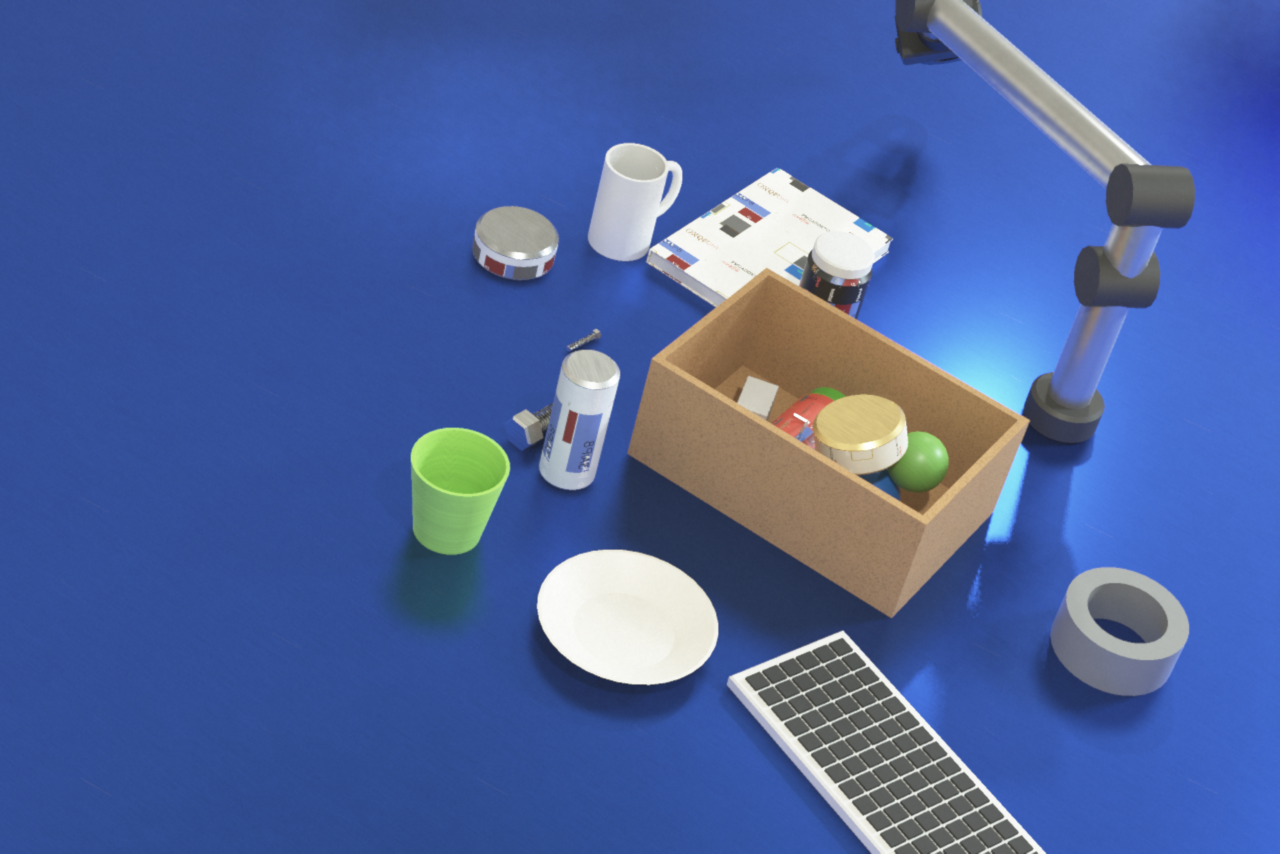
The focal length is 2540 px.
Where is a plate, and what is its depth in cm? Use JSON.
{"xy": [627, 617], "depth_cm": 225.1}
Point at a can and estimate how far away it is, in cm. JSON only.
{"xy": [861, 433], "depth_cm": 230.6}
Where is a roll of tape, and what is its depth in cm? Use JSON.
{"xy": [1111, 653], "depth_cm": 227.5}
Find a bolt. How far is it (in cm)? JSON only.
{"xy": [584, 340], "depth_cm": 252.0}
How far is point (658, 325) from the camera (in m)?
2.57
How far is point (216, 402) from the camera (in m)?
2.36
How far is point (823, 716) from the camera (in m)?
2.19
